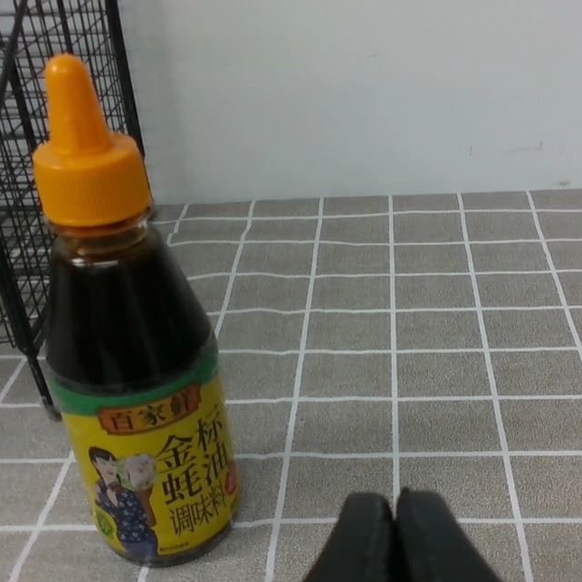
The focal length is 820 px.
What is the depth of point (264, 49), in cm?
54.0
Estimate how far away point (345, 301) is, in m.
0.480
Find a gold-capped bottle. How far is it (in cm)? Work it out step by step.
Pixel: (134, 369)
Opposite edges: (48, 323), (192, 293)
Size in the image = √((192 − 48)² + (323 − 293)²) = 147 px
Real size ≈ 4.7 cm
Depth = focal length × real size ÷ size in the image = 820 × 4.7 ÷ 147 = 26.2 cm
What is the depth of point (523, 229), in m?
0.549
